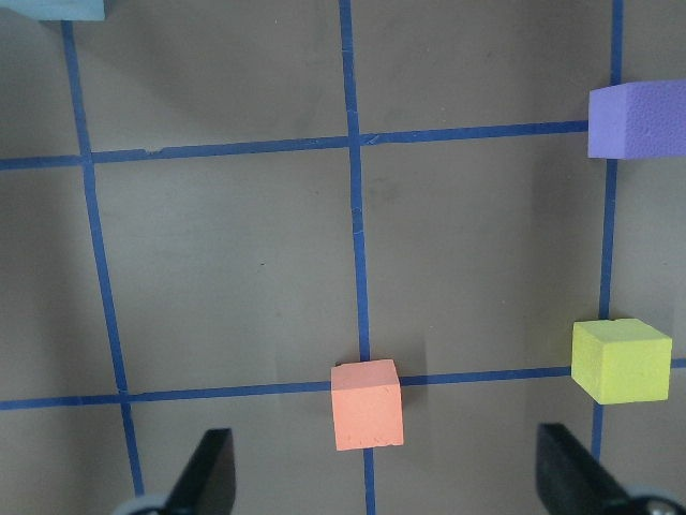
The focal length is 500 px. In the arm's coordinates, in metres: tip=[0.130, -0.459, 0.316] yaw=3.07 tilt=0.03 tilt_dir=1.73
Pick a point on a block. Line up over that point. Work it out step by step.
Block: pixel (620, 356)
Spot straight below the gripper: (356, 271)
Gap right in the image ≈ 0.225 m
Gap up in the image ≈ -0.069 m
Image right, in the arm's axes = (cos(yaw), sin(yaw)) = (cos(3.07), sin(3.07)) = (-0.997, 0.072)
Image up, in the arm's axes = (-sin(yaw), cos(yaw)) = (-0.072, -0.997)
Move = gap right × image right + gap up × image up = 0.225 × (-0.997, 0.072) + (-0.069) × (-0.072, -0.997) = (-0.219, 0.085) m
Goal = tip + move = (0.130, -0.459) + (-0.219, 0.085) = (-0.089, -0.374) m
Distance to move = √((-0.219)² + 0.085²) = 0.235 m
Lined up already (within 0.02 m)? 0.235 ≥ 0.02, so no
